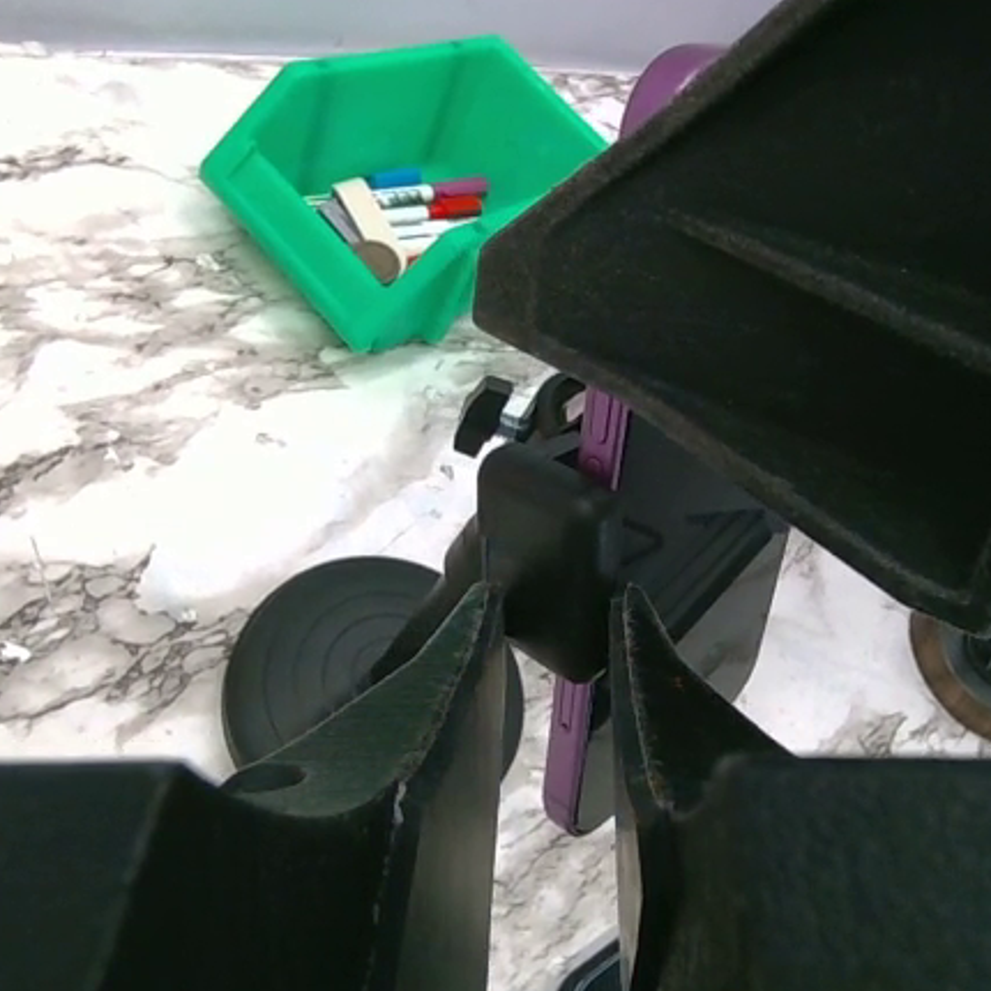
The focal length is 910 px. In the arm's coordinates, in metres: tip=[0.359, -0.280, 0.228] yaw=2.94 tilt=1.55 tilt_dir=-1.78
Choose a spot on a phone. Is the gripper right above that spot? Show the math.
Phone: at (701, 549)
Where the gripper would land: (559, 607)
Offset right in the picture ≈ 0.025 m
Offset up in the picture ≈ 0.015 m
Picture right, in the arm's axes = (cos(yaw), sin(yaw)) = (cos(2.94), sin(2.94)) = (-0.980, 0.200)
Picture up, in the arm's axes = (-sin(yaw), cos(yaw)) = (-0.200, -0.980)
Move = offset right · picture right + offset up · picture up = 0.025 · (-0.980, 0.200) + 0.015 · (-0.200, -0.980) = (-0.028, -0.010) m
New position = tip + move = (0.359, -0.280) + (-0.028, -0.010) = (0.331, -0.290) m
Distance to move = √((-0.028)² + (-0.010)²) = 0.030 m
Lined up (within 0.02 m)? 0.030 ≥ 0.02, so no
